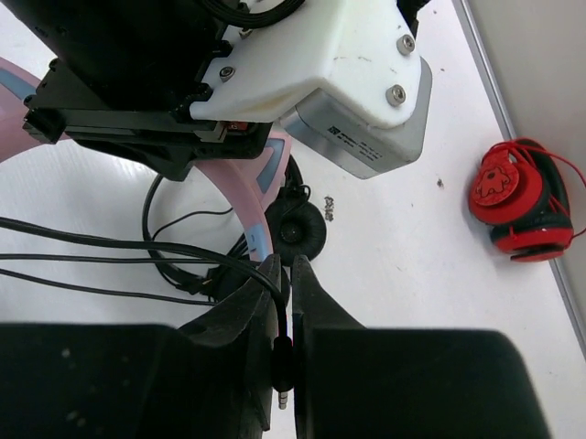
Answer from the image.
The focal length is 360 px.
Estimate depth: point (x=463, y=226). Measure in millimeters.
482 millimeters

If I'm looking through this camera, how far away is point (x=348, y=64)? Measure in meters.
0.092 meters

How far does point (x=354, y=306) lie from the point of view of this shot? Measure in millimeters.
409 millimeters

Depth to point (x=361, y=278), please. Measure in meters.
0.416 meters

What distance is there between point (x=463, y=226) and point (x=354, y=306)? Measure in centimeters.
19.6 centimeters

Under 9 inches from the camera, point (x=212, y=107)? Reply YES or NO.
YES

